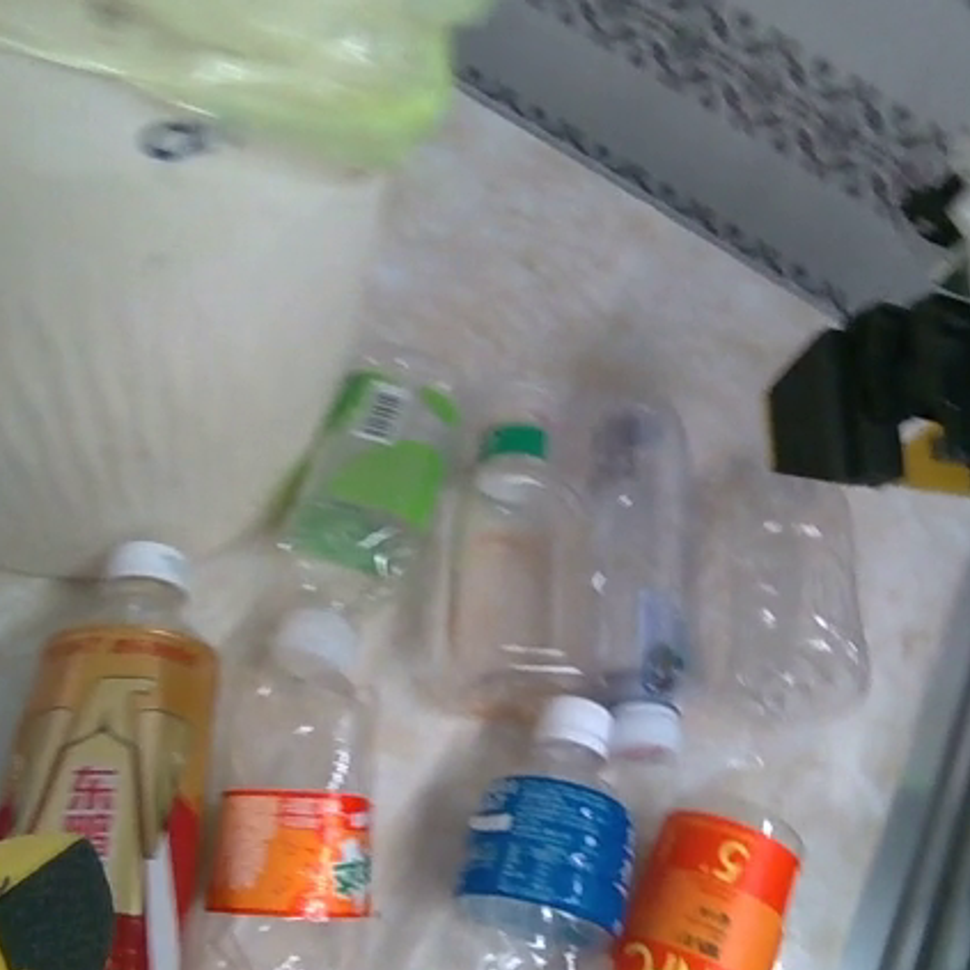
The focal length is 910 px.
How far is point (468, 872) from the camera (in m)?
0.33
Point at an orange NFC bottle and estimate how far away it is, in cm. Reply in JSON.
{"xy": [695, 950], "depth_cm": 32.1}
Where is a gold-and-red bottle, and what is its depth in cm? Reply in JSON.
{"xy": [111, 755], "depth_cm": 29.6}
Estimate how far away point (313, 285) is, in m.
0.30
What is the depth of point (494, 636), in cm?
40.8
